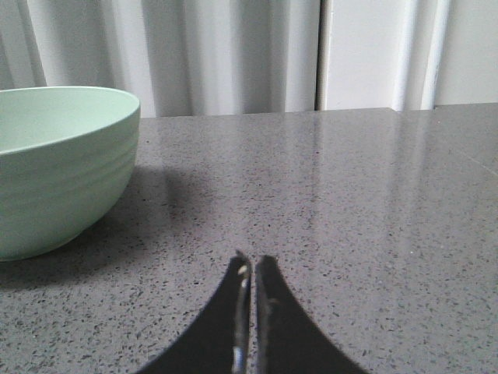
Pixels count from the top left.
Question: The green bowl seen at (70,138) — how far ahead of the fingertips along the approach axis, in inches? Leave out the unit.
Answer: 4.6

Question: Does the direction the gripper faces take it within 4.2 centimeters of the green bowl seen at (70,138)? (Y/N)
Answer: N.

